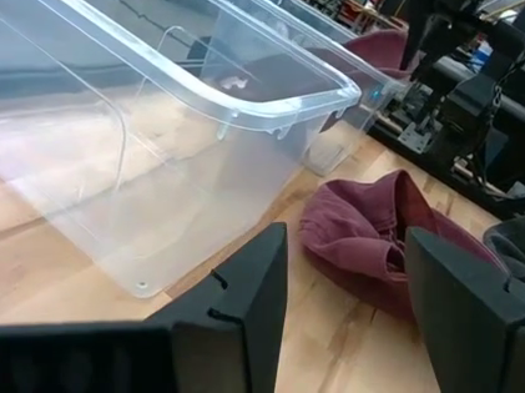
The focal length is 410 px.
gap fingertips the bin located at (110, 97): 6.3 in
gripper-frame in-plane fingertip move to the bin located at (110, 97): 4.5 in left, 0.8 in up
